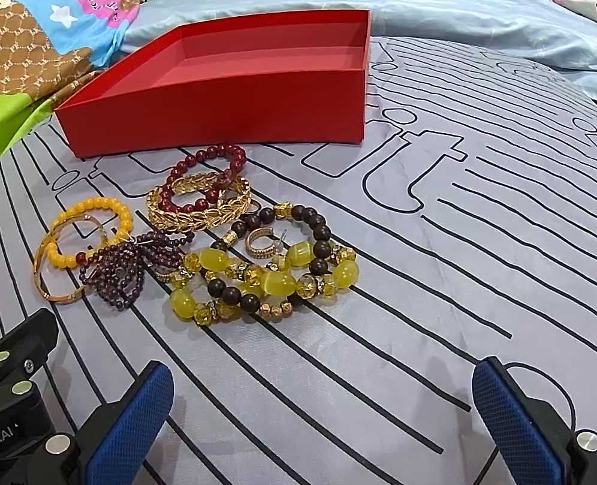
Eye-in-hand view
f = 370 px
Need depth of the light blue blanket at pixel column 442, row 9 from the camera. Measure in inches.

~18.3 inches

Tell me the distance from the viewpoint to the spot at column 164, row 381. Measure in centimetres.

~10.8 centimetres

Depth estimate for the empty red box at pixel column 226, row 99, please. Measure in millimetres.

~221 millimetres

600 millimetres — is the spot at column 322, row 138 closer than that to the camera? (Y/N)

Y

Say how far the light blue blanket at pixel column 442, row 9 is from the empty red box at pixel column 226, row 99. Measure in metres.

~0.452 metres

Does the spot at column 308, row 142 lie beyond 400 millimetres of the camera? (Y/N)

N

